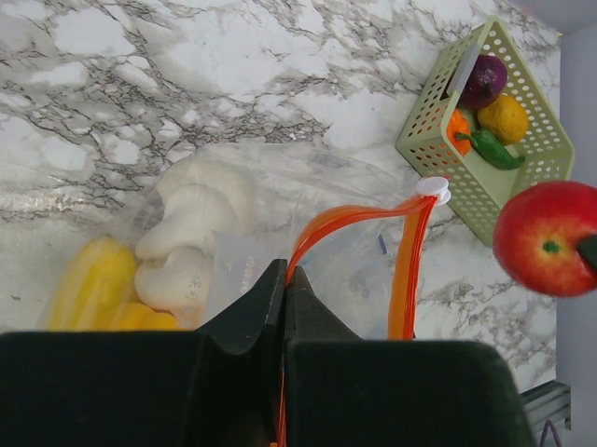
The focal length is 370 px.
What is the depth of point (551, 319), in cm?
73.7
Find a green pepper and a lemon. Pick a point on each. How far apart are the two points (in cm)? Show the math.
Green pepper: pixel (489, 149), depth ≈ 56.4 cm
Lemon: pixel (504, 116), depth ≈ 53.7 cm
Offset across the image ≈ 4.4 cm
Depth offset = 56.4 − 53.7 = 2.7 cm
Total distance = √(offset across the image² + depth offset²) = √(4.4² + 2.7²) = 5.2 cm
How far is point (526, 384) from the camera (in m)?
0.69
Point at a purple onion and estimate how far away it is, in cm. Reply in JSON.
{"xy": [484, 79], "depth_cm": 49.6}
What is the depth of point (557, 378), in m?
0.77
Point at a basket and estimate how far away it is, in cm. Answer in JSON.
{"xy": [410, 140], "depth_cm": 46.4}
